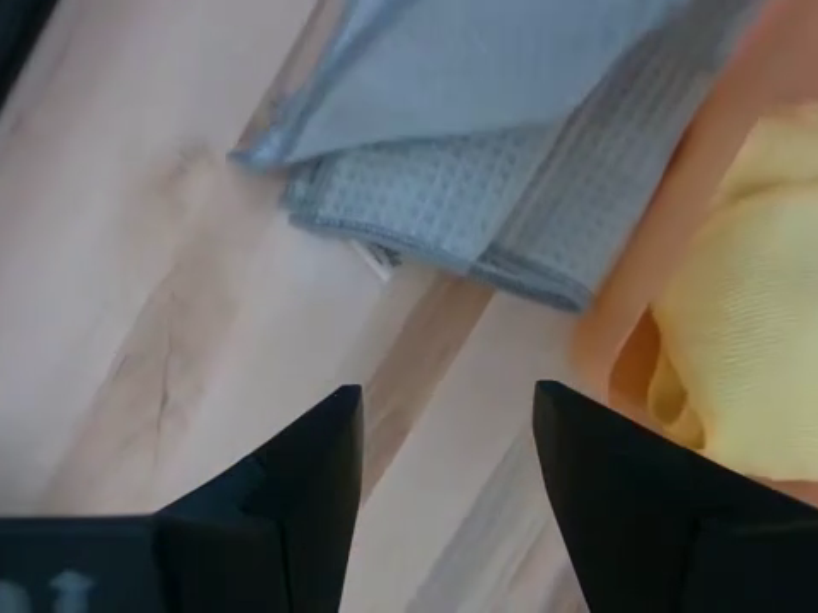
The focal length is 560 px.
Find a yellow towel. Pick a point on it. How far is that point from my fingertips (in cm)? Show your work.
Where the fingertips would meet: at (446, 407), depth ≈ 11.0 cm
Yellow towel: at (793, 390), depth ≈ 19.9 cm
Ahead = object depth − fingertip depth = 19.9 − 11.0 = 8.9 cm
Right of the fingertips ≈ 13.5 cm
Down from the fingertips ≈ 1.0 cm
Distance = √(ahead² + right² + down²) = √(8.9² + 13.5² + 1.0²) = 16.2 cm
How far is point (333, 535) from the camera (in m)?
0.079
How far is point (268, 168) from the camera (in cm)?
24.0
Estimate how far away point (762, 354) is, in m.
0.197
